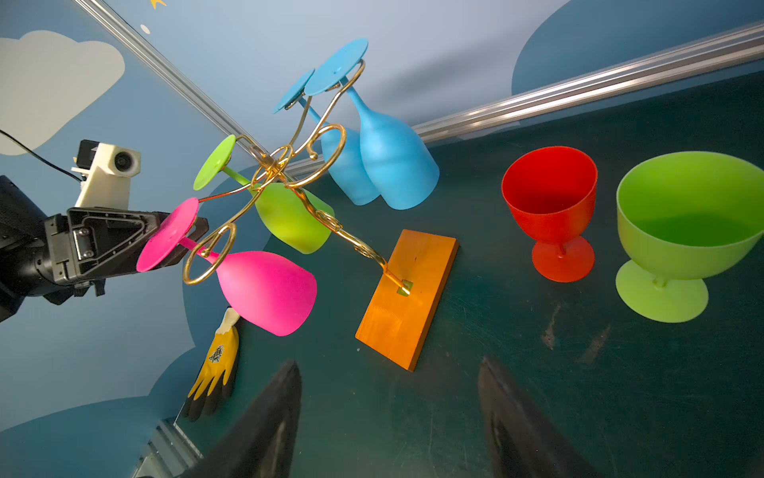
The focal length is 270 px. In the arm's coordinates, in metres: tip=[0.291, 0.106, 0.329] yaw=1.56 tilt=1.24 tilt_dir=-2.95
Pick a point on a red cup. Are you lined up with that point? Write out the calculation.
Red cup: pixel (550, 180)
Spot straight below the gripper: (532, 446)
Error right in the picture ≈ 0.116 m
Error up in the picture ≈ 0.220 m
Picture right, in the arm's axes = (cos(yaw), sin(yaw)) = (cos(1.56), sin(1.56)) = (0.011, 1.000)
Picture up, in the arm's axes = (-sin(yaw), cos(yaw)) = (-1.000, 0.011)
Move = error right × picture right + error up × picture up = 0.116 × (0.011, 1.000) + 0.220 × (-1.000, 0.011) = (-0.219, 0.118) m
Target = tip + move = (0.291, 0.106) + (-0.219, 0.118) = (0.072, 0.224) m
Distance to move = √((-0.219)² + 0.118²) = 0.249 m
Lined up (within 0.02 m)? 0.249 ≥ 0.02, so no
